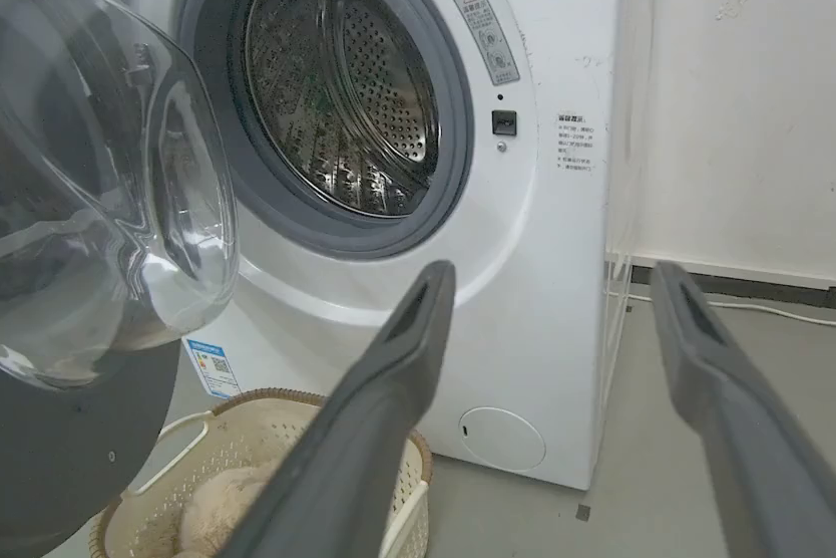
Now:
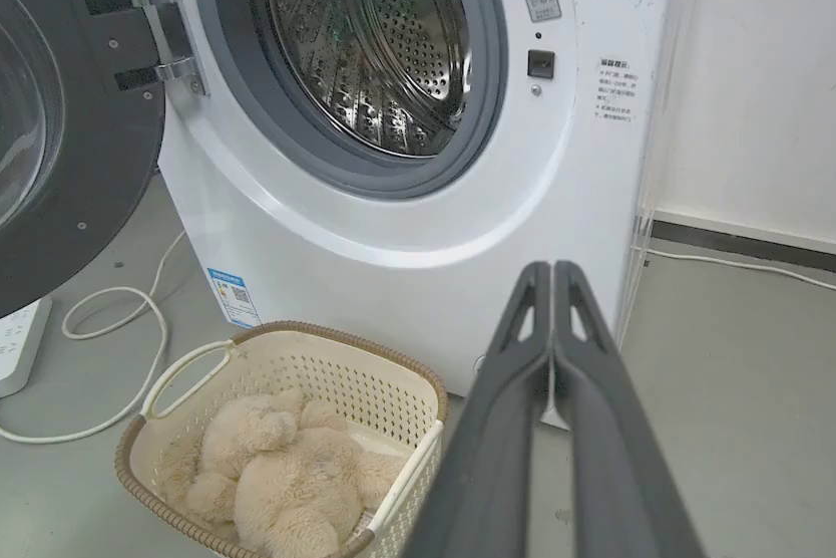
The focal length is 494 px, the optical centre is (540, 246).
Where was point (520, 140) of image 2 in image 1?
[490, 194]
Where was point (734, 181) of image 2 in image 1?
[706, 223]
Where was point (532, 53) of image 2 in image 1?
[496, 113]
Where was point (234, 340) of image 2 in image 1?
[212, 411]
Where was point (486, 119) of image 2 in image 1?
[457, 177]
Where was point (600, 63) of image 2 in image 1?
[558, 119]
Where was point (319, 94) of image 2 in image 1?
[298, 163]
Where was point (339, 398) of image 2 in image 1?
hidden
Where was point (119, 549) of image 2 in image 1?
out of view
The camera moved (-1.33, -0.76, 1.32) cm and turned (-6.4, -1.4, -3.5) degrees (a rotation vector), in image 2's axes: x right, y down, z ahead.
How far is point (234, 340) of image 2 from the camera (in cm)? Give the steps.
Same point in image 1: (212, 411)
Lens distortion: small
With the camera's turn undone = (212, 411) rotated by (6.4, 1.4, 3.5) degrees = (230, 331)
Disparity in y = 331 - 340 = -9 px, too small to triangulate
Depth ≈ 57.9 cm
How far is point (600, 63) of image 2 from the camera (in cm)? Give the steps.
Same point in image 1: (558, 119)
Lens distortion: small
With the camera's turn undone = (558, 119) rotated by (6.4, 1.4, 3.5) degrees = (581, 60)
Disparity in x = 581 - 600 = -19 px
Pixels from centre = 581 - 540 = 41 px
Depth = (focal length × move right - pixels from centre × move ahead) / disparity = (494 × (-1.33) - 41 × 1.32) / (-19) = (-657.02 - 54.12) / (-19) = -711.14 / (-19) = 37.4 cm
